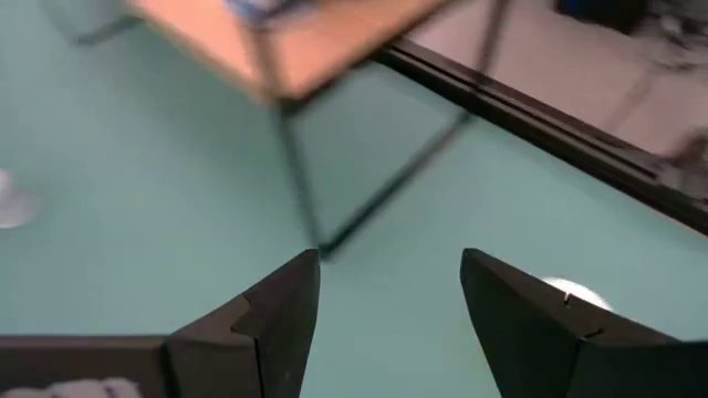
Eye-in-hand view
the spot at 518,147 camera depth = 32.4 centimeters
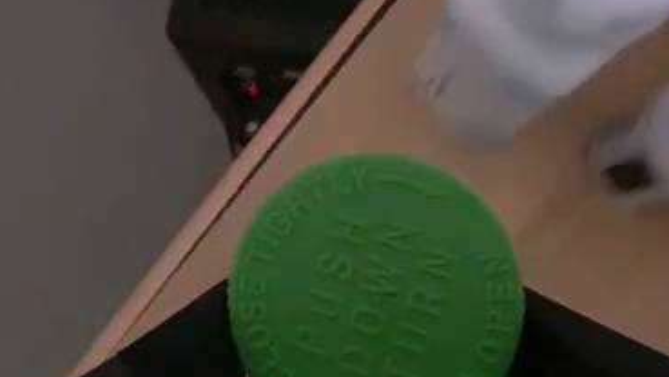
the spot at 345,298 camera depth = 8.4 centimeters
